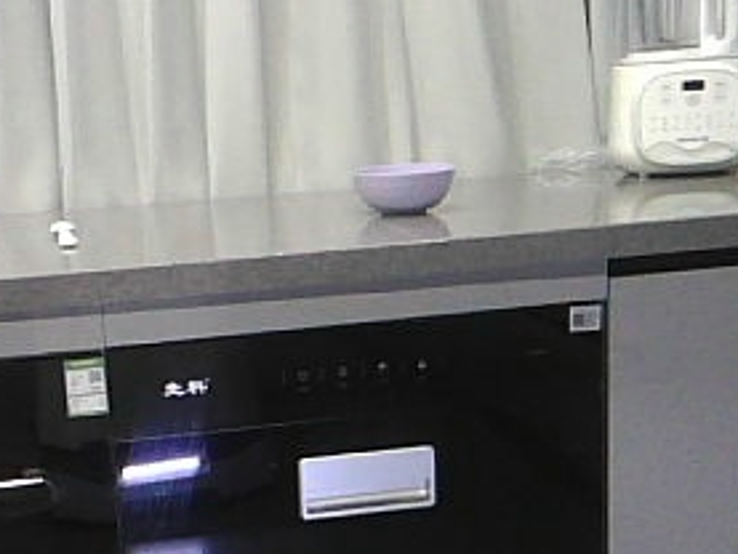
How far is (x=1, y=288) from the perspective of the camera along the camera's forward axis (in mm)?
1380

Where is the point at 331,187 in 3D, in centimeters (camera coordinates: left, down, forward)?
(5.9, -14.1, 210.2)

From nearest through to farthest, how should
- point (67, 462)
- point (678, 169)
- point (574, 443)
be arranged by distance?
point (67, 462)
point (574, 443)
point (678, 169)

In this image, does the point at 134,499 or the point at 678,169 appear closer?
the point at 134,499

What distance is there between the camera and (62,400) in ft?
4.66

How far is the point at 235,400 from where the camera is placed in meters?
1.47

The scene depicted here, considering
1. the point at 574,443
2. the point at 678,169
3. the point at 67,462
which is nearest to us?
the point at 67,462

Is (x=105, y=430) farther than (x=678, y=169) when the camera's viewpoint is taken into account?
No

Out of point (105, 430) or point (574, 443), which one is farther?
point (574, 443)

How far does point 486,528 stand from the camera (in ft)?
5.18

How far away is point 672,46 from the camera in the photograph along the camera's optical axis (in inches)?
80.56

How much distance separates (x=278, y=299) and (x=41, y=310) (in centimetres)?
26.3

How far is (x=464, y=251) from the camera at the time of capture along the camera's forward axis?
150.3 centimetres

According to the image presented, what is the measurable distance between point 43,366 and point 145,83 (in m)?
0.71

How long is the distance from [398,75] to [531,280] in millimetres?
697

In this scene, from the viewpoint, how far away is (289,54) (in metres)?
2.09

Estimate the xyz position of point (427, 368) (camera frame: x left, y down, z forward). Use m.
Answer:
(-0.068, 0.107, 1.526)

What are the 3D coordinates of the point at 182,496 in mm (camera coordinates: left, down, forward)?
(211, 251, 1474)

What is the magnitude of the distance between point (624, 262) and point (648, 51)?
552mm

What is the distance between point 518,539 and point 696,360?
29.7cm

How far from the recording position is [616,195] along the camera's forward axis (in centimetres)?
181.7

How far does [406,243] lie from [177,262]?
0.26 meters

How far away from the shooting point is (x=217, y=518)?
1489 mm
